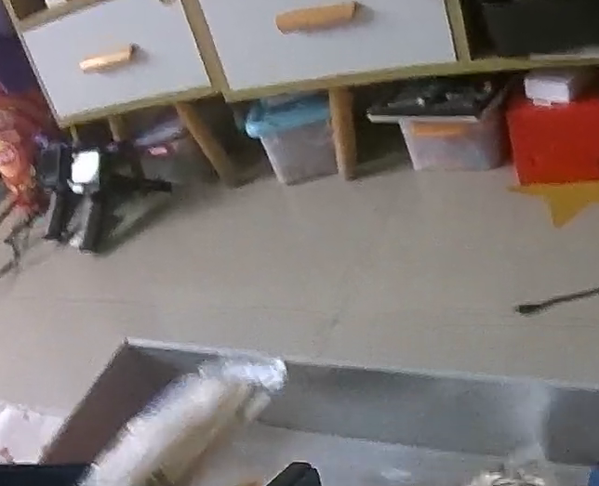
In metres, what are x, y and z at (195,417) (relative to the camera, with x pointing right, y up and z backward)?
(-0.034, -0.054, -0.214)

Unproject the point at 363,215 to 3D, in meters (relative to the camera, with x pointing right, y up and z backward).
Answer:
(0.093, 0.041, -1.020)

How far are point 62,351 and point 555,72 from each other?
2.678ft

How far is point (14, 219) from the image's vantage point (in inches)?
58.41

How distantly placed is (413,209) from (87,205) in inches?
23.54

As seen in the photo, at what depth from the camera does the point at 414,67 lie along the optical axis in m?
0.910

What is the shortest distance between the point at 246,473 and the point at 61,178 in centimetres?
110.8

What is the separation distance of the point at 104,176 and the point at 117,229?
0.109m

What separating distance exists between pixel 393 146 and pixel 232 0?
1.176ft

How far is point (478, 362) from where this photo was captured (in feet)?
2.357

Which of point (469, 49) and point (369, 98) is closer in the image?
point (469, 49)

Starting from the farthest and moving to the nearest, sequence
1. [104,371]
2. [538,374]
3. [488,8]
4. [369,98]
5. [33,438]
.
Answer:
[369,98] → [488,8] → [538,374] → [33,438] → [104,371]

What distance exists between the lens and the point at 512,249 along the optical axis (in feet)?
2.772

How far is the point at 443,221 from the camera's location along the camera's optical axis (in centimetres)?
93.9

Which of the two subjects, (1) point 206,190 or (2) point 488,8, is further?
(1) point 206,190

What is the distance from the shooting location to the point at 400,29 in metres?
0.882

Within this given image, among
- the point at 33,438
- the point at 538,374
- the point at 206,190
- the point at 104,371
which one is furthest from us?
the point at 206,190

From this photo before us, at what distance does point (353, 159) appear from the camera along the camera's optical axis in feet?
3.581

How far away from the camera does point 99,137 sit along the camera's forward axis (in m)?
1.262

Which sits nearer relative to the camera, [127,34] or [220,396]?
[220,396]

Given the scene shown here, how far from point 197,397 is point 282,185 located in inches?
37.88

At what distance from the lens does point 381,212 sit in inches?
39.79

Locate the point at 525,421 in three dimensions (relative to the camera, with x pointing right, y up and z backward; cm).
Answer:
(7.6, -6.1, -22.2)
